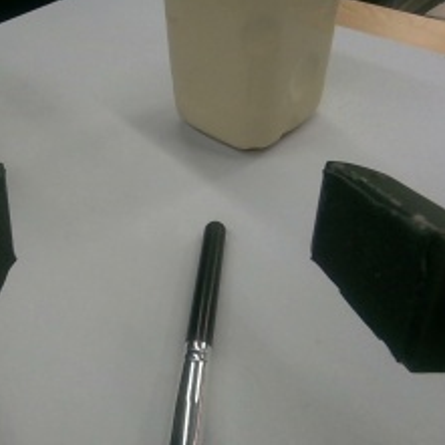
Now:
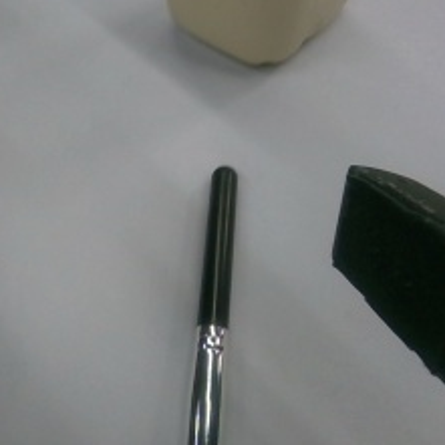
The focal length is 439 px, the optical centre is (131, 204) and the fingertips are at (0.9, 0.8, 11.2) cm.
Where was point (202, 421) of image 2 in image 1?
[184, 420]
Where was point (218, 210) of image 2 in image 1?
[208, 254]
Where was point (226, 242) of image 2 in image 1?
[214, 277]
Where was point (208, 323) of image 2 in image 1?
[193, 339]
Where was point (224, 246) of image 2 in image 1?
[212, 279]
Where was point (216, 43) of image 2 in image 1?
[213, 132]
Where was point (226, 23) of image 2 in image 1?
[220, 115]
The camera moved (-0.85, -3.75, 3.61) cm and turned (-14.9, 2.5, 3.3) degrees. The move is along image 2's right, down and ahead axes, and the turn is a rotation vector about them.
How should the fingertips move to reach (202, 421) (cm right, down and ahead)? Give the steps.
Match in image 1: (184, 420)
Lens distortion: small
Without the rotation = (184, 420) rotated by (14.9, -2.5, -3.3) degrees = (169, 289)
Parallax in y = 289 - 421 = -132 px
Pixels from centre = 289 - 204 = 85 px
Depth = (focal length × move down - pixels from centre × move ahead) / parallax = (439 × (-3.75) - 85 × 3.61) / (-132) = (-1646.25 - 306.85) / (-132) = -1953.1 / (-132) = 14.8 cm
Right of the camera = (x - centre x) × depth / focal length = (202 - 131) × 14.8 / 439 = 2.4 cm
Down from the camera = (y - centre y) × depth / focal length = (421 - 204) × 14.8 / 439 = 7.3 cm
From the fingertips = (right, down, depth) - fingertips = (2.4, 7.3, 14.8) - (0.9, 0.8, 11.2) = (1.5, 6.5, 3.6) cm
Between the fingers? no
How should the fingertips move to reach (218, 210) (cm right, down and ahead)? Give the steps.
Match in image 1: (208, 254)
Lens distortion: small
Without the rotation = (208, 254) rotated by (14.9, -2.5, -3.3) degrees = (188, 135)
Parallax in y = 135 - 210 = -75 px
Pixels from centre = 135 - 204 = -69 px
Depth = (focal length × move down - pixels from centre × move ahead) / parallax = (439 × (-3.75) - (-69) × 3.61) / (-75) = (-1646.25 - (-249.09)) / (-75) = -1397.16 / (-75) = 18.6 cm
Right of the camera = (x - centre x) × depth / focal length = (218 - 131) × 18.6 / 439 = 3.7 cm
Down from the camera = (y - centre y) × depth / focal length = (210 - 204) × 18.6 / 439 = 0.3 cm
From the fingertips = (right, down, depth) - fingertips = (3.7, 0.3, 18.6) - (0.9, 0.8, 11.2) = (2.8, -0.5, 7.4) cm
Between the fingers? no
